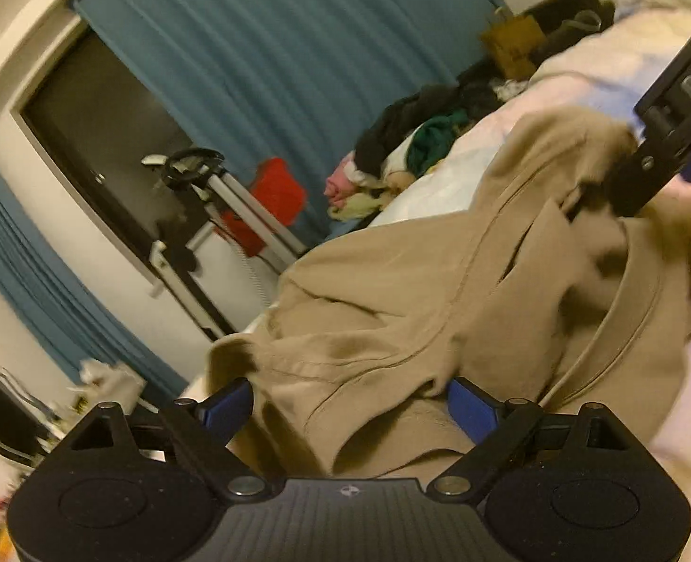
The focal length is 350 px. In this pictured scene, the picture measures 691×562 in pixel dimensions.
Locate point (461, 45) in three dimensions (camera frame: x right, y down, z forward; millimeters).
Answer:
(565, -1184, 1396)

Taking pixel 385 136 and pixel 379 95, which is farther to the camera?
pixel 379 95

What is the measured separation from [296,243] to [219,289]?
1.920 ft

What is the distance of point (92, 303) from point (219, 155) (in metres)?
0.99

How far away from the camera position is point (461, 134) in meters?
1.11

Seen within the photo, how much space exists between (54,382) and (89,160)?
1157 mm

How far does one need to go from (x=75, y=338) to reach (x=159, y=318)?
495mm

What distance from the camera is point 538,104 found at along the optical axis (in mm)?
438

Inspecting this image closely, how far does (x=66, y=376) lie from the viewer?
1373mm

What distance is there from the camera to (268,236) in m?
0.99

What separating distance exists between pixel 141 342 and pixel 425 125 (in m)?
1.62

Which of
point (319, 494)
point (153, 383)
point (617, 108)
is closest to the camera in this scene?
point (319, 494)

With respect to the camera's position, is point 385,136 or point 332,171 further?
point 332,171

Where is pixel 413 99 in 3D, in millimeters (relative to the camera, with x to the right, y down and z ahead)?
(233, -637, 1103)

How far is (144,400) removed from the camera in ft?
4.61

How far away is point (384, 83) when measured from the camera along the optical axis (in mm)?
1400

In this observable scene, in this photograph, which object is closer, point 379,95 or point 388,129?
point 388,129

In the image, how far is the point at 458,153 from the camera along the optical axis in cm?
50.3

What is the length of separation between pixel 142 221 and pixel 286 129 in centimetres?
86.2

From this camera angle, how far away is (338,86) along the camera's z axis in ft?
4.51

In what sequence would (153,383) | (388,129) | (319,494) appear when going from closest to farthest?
(319,494) → (388,129) → (153,383)

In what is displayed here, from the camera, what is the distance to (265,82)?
1316 millimetres

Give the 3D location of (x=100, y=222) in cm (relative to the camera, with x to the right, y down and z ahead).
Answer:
(-120.7, -30.5, 141.2)
